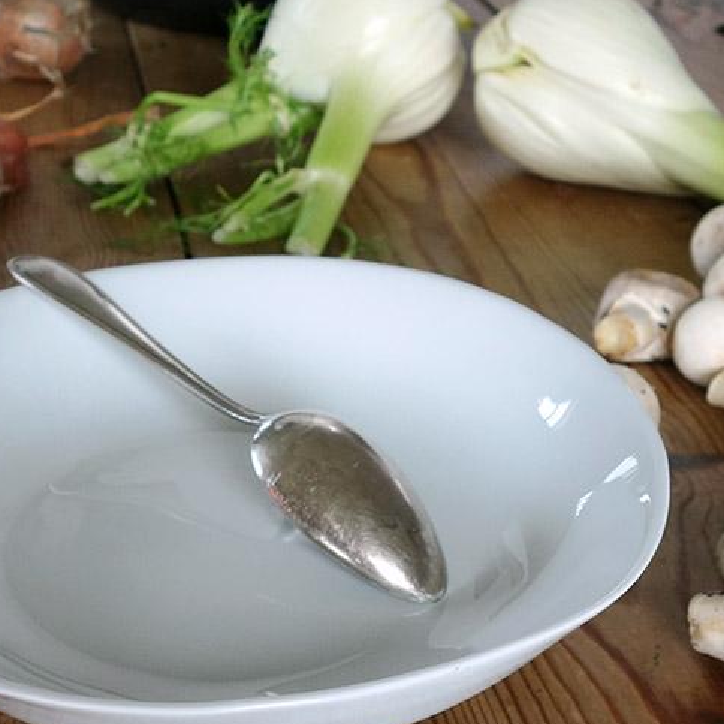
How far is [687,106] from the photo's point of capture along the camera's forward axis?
0.82 metres

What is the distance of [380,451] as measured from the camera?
0.54 meters

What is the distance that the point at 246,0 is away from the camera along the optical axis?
1019 mm

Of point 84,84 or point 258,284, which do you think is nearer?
point 258,284

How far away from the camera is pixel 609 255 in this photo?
2.62 feet

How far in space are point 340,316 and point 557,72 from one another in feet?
1.01

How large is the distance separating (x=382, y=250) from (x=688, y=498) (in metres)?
0.27

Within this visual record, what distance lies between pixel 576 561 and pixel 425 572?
2.4 inches

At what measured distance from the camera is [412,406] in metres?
0.56

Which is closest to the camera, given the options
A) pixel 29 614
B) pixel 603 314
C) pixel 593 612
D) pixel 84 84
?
pixel 593 612

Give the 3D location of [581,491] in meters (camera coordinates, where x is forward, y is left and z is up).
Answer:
(0.47, -0.07, -0.04)

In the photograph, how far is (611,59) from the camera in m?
0.82

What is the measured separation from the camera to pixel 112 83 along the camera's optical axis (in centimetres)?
102

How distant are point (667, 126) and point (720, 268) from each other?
159 millimetres

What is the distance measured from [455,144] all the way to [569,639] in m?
0.50

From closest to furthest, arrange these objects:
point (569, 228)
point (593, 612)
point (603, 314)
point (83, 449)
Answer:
point (593, 612)
point (83, 449)
point (603, 314)
point (569, 228)

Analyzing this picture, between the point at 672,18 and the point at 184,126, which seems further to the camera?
the point at 672,18

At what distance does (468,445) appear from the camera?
0.53 meters

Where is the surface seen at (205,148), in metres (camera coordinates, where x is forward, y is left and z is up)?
(0.84, 0.09, 0.12)

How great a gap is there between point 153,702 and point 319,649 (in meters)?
0.09

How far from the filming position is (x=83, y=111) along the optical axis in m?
0.97

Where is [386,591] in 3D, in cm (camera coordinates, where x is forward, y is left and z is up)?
(47, -1, -7)
